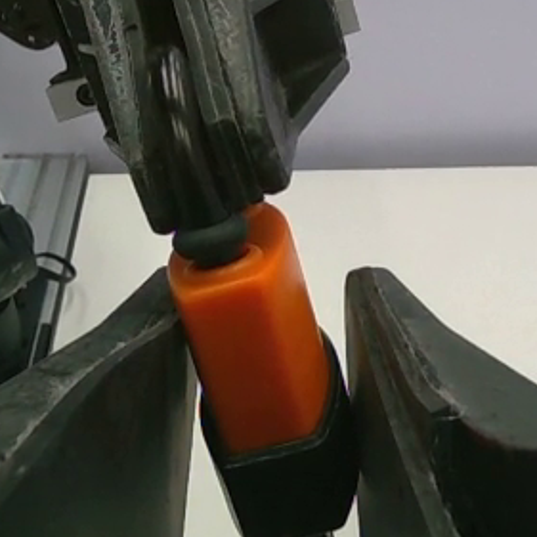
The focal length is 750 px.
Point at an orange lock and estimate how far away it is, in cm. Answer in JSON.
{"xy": [247, 312], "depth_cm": 10.9}
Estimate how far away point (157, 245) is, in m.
0.731
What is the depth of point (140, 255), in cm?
72.0
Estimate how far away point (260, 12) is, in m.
0.145
